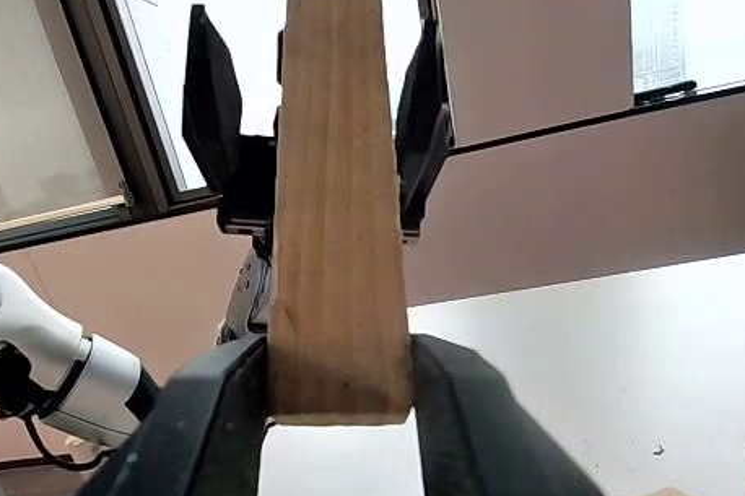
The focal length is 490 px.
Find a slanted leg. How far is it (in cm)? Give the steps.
Pixel: (334, 147)
Endpoints: (277, 182), (397, 182)
Span in the image = 397 - 277 = 120 px
Actual span ~ 3.0 cm
Depth = focal length * actual span / span in the image = 490 * 3.0 / 120 = 12.2 cm
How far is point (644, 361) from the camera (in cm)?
58.9
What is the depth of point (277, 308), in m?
0.11
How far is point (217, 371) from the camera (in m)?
0.08
